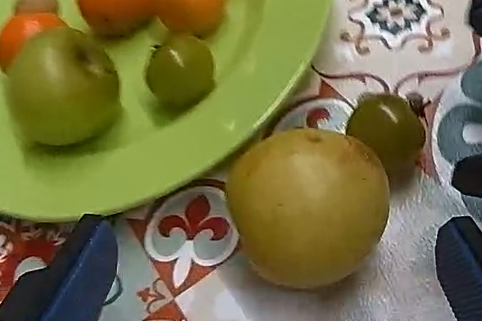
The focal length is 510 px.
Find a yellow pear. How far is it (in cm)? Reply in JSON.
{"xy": [307, 207], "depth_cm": 13.1}
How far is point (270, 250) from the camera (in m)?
0.132
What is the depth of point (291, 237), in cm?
13.0
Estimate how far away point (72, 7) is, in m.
0.270
